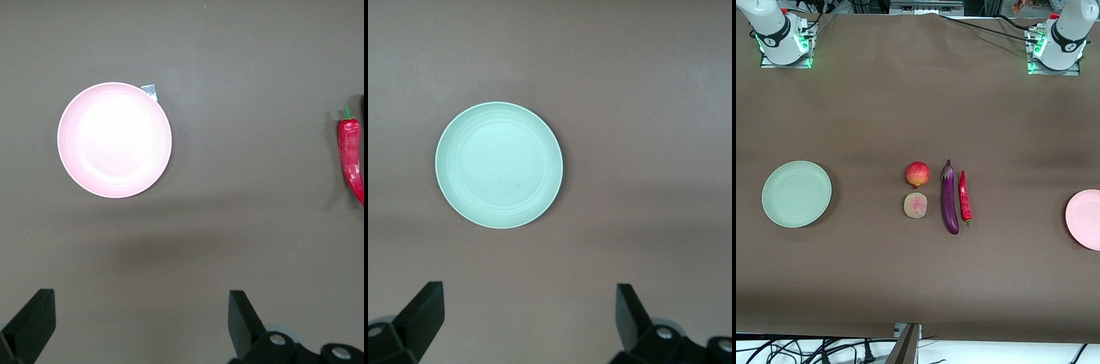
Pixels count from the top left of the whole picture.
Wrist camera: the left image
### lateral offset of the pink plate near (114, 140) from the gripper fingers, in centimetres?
Looks like 7.3 cm to the left.

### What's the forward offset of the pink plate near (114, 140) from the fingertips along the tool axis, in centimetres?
36.9 cm.

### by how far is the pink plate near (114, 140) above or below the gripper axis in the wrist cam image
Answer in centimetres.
You need 11.0 cm up.

